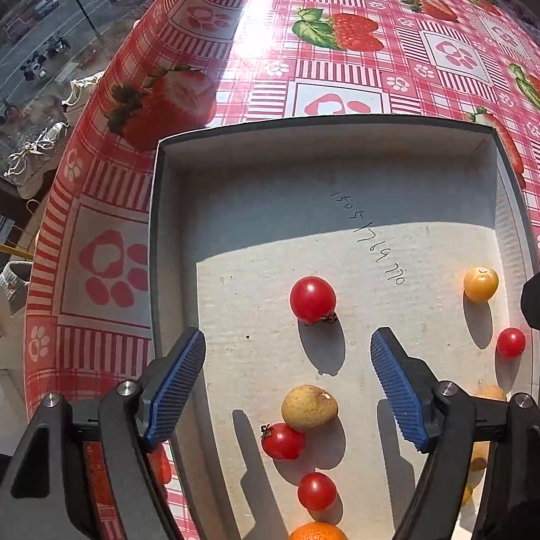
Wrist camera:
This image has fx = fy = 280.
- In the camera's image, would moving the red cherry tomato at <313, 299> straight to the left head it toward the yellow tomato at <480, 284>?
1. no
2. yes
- 1
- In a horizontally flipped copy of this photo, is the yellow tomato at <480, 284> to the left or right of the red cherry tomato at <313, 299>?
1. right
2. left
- 2
